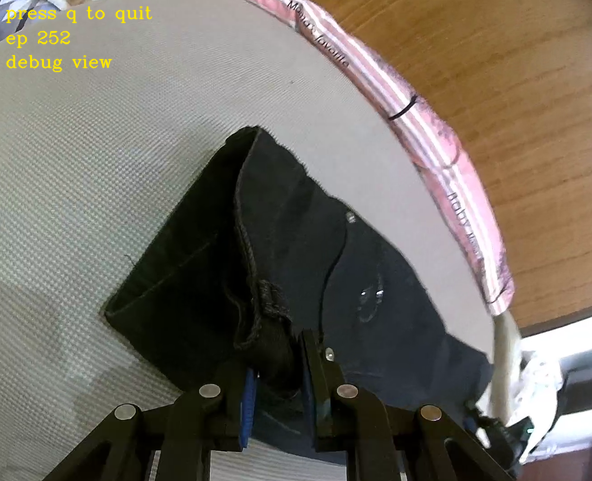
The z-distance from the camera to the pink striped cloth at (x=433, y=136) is 44.6 centimetres.
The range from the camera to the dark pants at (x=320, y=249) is 23.1 centimetres.
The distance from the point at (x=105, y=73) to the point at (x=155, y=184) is 11.7 centimetres.
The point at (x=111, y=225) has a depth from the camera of 13.7 centimetres.
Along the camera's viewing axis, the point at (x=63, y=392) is 8.7 centimetres out.
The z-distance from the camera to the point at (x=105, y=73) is 15.4 centimetres.
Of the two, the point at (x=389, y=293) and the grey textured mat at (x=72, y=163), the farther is the point at (x=389, y=293).
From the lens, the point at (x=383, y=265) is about 28.0 centimetres away.
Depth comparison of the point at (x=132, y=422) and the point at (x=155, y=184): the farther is the point at (x=155, y=184).
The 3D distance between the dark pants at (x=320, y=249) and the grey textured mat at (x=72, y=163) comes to 19.8 centimetres.
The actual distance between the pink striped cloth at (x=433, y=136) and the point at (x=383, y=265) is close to 32.3 centimetres.
